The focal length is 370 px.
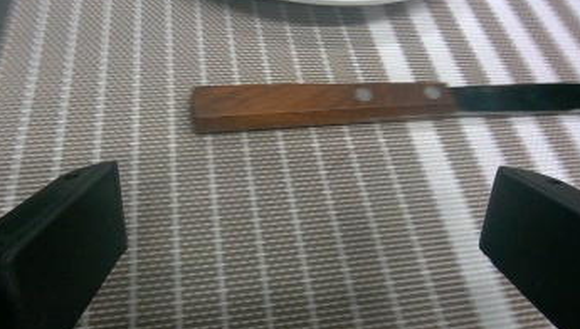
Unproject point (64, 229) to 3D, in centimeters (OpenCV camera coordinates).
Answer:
(-4.1, 1.2, 6.4)

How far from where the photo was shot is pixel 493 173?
141 millimetres

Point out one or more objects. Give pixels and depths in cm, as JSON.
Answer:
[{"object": "wooden-handled knife", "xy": [315, 106], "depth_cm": 13.7}, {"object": "striped placemat", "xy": [264, 240], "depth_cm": 11.6}]

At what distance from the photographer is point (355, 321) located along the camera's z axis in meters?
0.109

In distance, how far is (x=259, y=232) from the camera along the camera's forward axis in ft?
0.385

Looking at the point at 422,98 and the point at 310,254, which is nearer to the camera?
the point at 310,254

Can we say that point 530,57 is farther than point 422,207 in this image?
Yes

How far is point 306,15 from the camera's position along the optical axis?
16.8cm

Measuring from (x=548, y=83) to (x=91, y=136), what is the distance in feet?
0.628

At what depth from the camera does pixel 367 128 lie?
0.143m

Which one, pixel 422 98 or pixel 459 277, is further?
pixel 422 98

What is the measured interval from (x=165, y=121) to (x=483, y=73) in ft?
0.451

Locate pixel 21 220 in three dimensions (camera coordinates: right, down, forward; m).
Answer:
(-0.046, 0.010, 0.060)

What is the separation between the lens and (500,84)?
16.3 centimetres

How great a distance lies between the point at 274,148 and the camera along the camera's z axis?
5.22 inches

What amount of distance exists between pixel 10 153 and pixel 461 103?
16.9 cm

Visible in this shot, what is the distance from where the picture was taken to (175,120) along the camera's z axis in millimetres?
133

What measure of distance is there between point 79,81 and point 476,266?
6.15 inches
